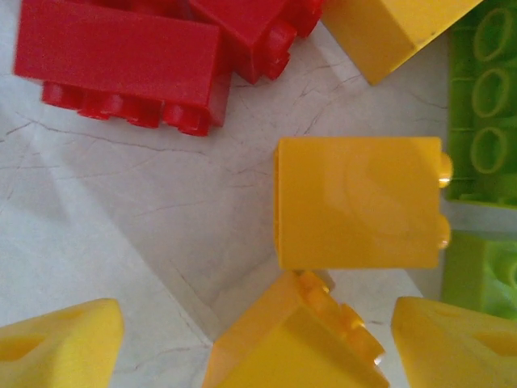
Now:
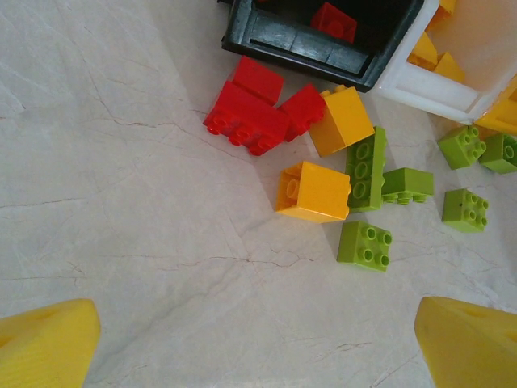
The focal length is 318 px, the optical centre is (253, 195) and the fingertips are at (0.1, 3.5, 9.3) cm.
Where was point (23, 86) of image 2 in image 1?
out of view
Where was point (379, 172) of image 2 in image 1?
out of view
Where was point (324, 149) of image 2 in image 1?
[372, 66]
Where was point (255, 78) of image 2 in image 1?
out of view
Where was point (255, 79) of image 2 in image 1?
out of view
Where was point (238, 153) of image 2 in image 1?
[170, 140]
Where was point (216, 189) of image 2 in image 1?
[142, 226]
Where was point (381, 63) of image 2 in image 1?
out of view
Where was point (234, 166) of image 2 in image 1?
[168, 170]
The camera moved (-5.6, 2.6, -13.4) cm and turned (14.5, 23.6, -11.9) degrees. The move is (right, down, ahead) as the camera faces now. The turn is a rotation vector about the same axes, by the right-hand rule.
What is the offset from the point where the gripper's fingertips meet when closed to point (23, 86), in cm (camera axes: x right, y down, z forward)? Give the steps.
Match in image 1: out of view, so can't triangulate
Depth by eye ≈ 17.6 cm
Right of the camera ≈ -13.0 cm
Down from the camera ≈ -6.1 cm
From the fingertips = (right, down, depth) - fingertips = (-13.0, -6.1, 17.6) - (0.1, 3.5, 9.3) = (-13.1, -9.6, 8.3) cm
Between the fingers? no
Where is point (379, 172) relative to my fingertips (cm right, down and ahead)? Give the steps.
Match in image 1: out of view, so can't triangulate
Depth by eye ≈ 23.2 cm
Right of the camera = (x - centre x) * depth / focal length = (379 - 253) * 23.2 / 318 = 9.2 cm
Down from the camera = (y - centre y) * depth / focal length = (172 - 195) * 23.2 / 318 = -1.7 cm
From the fingertips = (right, down, depth) - fingertips = (9.2, -1.7, 23.2) - (0.1, 3.5, 9.3) = (9.1, -5.2, 13.9) cm
Between the fingers? no
